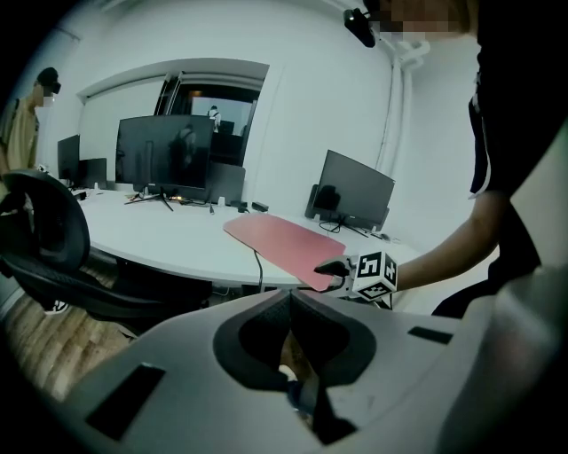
| camera depth of the surface at column 166, row 192 | 68 centimeters |
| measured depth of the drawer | no drawer in view |
| which nearer the surface at column 303, row 143 vs the surface at column 394, row 291 | the surface at column 394, row 291 |
